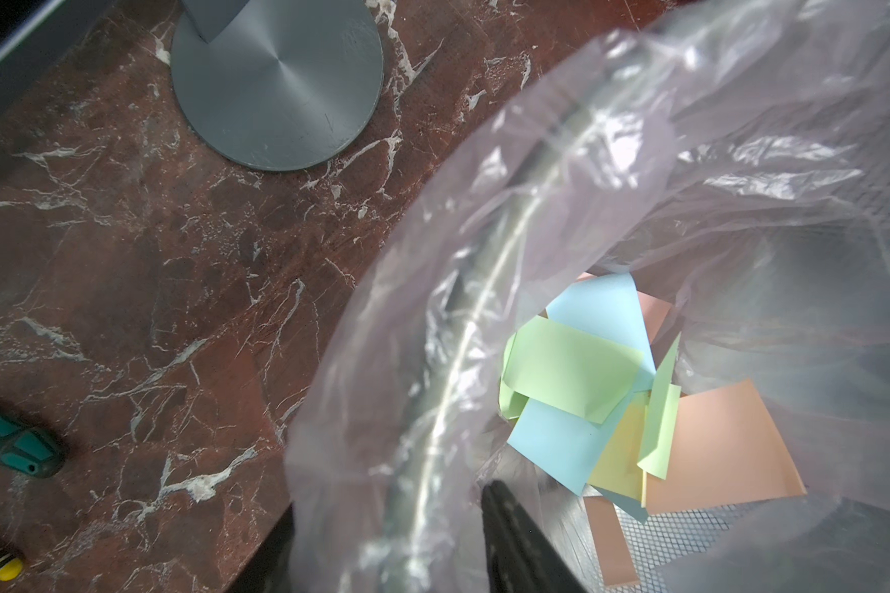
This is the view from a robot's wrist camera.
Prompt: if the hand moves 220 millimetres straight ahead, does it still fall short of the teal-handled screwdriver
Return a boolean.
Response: False

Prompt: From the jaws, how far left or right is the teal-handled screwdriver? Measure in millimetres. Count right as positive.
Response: -307

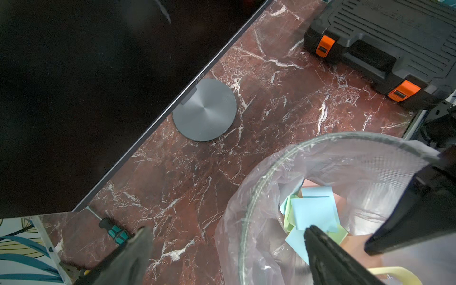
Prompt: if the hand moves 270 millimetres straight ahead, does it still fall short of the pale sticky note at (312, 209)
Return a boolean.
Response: False

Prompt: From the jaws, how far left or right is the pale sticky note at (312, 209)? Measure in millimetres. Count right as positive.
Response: +156

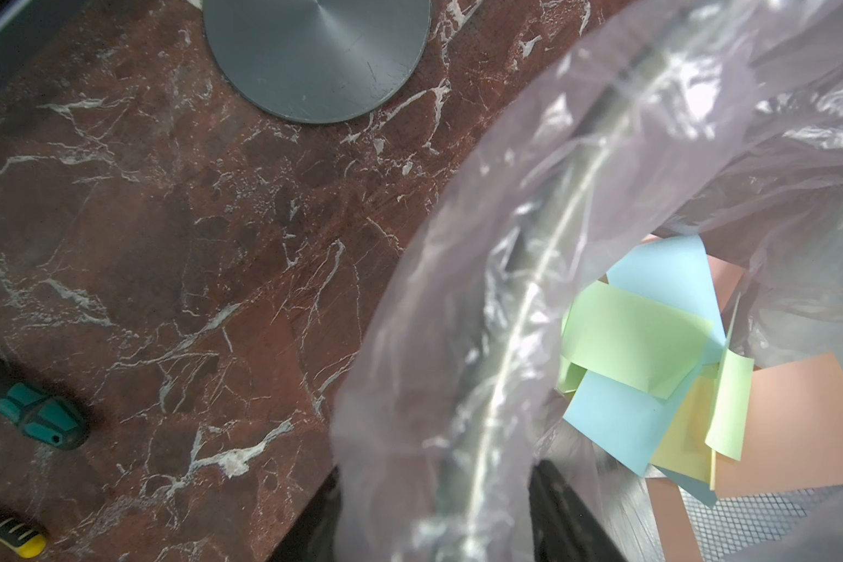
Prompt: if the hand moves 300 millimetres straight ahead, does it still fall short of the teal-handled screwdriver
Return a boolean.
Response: False

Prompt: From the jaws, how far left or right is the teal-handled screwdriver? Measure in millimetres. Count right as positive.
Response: -304

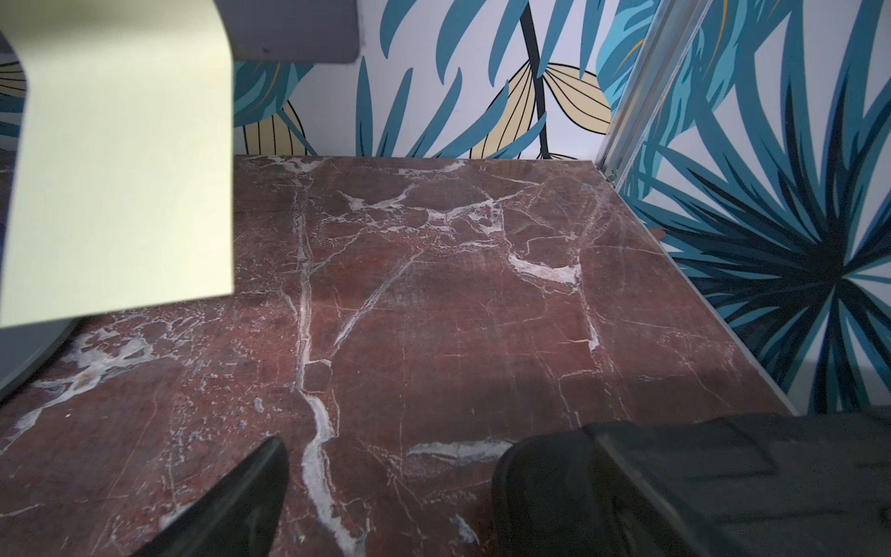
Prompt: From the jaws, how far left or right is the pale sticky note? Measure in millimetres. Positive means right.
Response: -74

